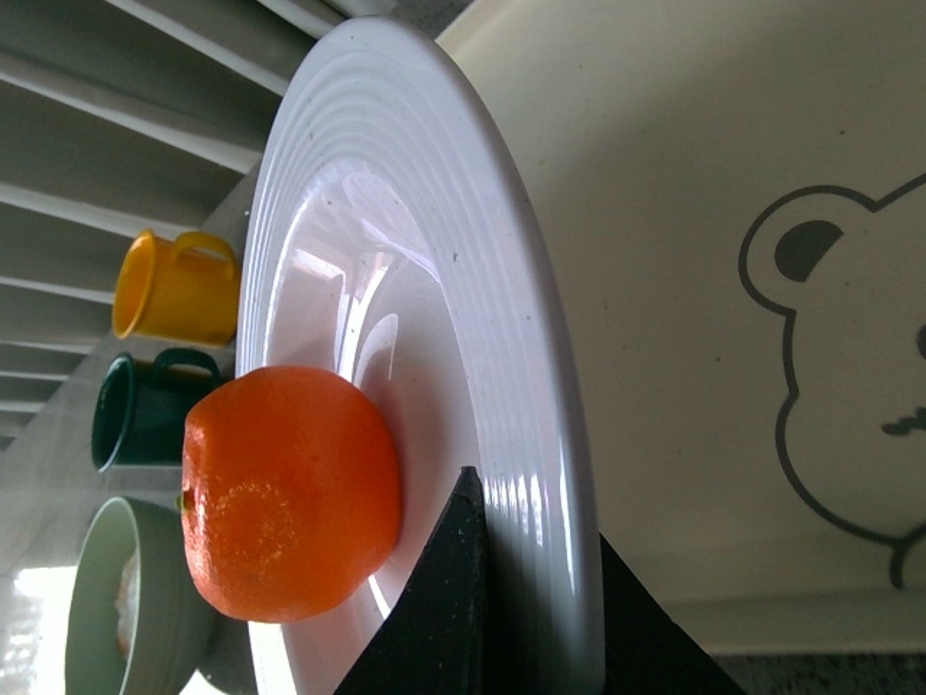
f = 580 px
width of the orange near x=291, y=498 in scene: 5.6 centimeters
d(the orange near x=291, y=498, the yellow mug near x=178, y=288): 29.5 centimeters
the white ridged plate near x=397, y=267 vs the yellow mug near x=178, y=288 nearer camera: the white ridged plate
